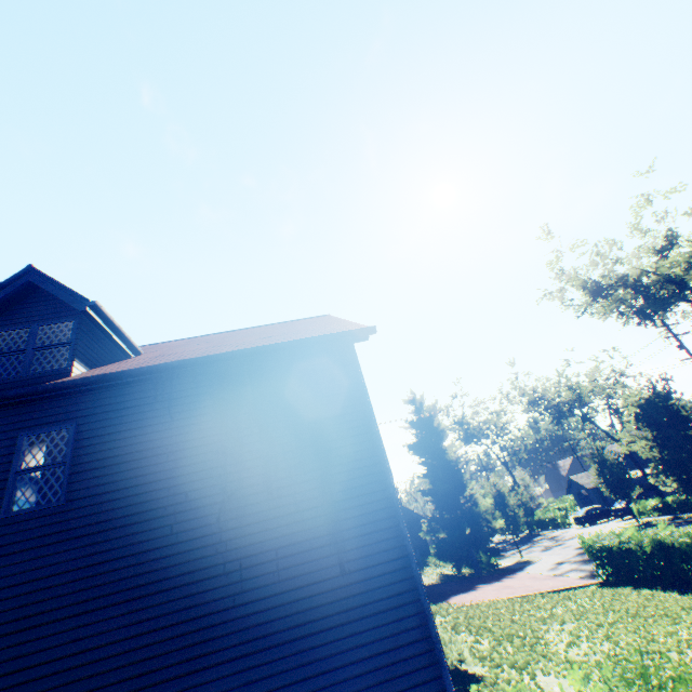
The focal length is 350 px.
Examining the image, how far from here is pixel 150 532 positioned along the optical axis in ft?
20.5

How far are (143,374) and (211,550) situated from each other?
12.6ft

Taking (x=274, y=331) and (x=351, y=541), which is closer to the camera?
(x=351, y=541)

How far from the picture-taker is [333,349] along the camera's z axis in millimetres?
8406

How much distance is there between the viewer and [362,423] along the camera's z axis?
7492 mm

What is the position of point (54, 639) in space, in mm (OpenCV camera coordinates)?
(-4573, 4607, 5430)

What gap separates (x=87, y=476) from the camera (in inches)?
263

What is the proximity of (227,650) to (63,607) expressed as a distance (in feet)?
9.19

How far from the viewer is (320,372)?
8070 mm

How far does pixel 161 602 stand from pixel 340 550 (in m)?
3.04

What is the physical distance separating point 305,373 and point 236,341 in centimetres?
323

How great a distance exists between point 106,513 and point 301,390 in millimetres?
4225

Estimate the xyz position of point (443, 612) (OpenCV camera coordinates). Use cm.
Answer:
(294, 800, 1038)

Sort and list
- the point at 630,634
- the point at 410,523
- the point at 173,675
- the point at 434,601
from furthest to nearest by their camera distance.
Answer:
1. the point at 410,523
2. the point at 434,601
3. the point at 630,634
4. the point at 173,675

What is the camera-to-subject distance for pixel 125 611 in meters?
5.65

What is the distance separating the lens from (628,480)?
29.6m

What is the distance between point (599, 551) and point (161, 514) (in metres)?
18.4

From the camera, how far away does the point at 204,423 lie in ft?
24.0

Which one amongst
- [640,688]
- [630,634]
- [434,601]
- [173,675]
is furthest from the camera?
[434,601]

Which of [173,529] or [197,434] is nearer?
[173,529]

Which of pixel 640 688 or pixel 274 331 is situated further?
pixel 274 331

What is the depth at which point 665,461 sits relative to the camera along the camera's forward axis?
13.9m

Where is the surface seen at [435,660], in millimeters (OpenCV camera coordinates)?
(1426, 5021, 5531)
